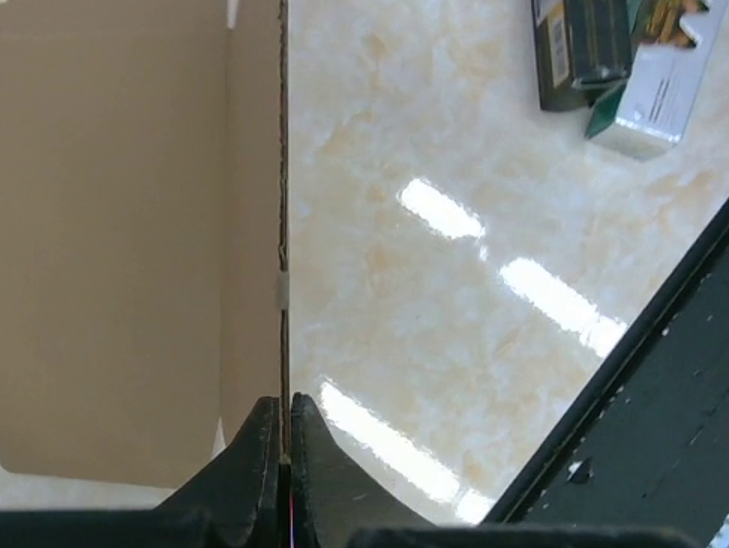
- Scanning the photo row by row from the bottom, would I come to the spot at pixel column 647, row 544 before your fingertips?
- yes
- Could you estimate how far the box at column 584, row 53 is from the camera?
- 0.385 m
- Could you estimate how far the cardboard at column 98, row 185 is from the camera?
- 0.432 m
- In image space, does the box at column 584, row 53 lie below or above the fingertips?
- above
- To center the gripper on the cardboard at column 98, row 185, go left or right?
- left
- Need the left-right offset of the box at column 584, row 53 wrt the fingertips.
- right 0.196 m
